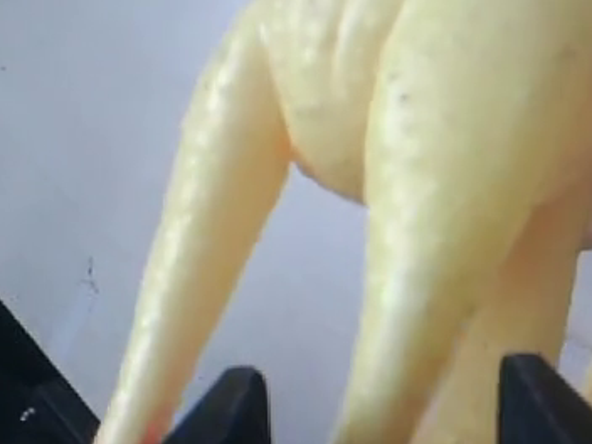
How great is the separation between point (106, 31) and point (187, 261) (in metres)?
0.42

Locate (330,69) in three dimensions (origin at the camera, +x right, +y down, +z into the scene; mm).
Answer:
(6, -25, 137)

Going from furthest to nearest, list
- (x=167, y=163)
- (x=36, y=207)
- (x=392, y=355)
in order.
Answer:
(x=36, y=207) → (x=167, y=163) → (x=392, y=355)

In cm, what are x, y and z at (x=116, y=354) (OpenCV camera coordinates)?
(-10.9, 8.1, 52.7)

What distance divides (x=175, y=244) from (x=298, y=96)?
0.115 ft

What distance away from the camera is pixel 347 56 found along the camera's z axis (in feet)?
0.44

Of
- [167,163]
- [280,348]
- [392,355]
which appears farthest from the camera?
[167,163]

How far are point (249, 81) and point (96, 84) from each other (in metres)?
0.41

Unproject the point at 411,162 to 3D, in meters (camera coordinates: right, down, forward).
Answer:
(0.017, -0.009, 0.123)

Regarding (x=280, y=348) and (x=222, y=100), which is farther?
(x=280, y=348)

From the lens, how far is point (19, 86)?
0.59 meters

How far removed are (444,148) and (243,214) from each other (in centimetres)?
4.7

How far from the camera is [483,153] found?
0.394ft

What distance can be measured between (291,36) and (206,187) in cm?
3.2

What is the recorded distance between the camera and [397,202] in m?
0.12

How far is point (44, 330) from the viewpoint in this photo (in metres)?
0.57

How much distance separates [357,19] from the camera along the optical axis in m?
0.13

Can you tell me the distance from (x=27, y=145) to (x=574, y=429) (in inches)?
21.22

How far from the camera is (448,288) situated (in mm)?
120

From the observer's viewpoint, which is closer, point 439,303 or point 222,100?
point 439,303

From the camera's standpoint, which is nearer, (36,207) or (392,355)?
(392,355)

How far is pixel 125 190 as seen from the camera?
1.719 feet

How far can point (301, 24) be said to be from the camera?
13.9 centimetres
